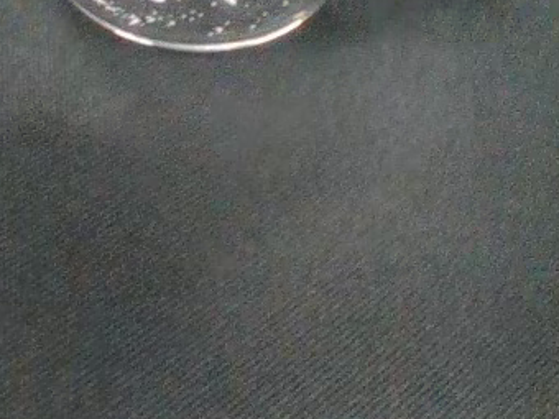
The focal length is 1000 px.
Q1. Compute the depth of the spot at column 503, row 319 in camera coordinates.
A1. 13.5 cm

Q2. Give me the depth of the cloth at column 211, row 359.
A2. 12.3 cm

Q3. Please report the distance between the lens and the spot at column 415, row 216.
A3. 14.1 cm

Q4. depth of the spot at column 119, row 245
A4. 12.9 cm

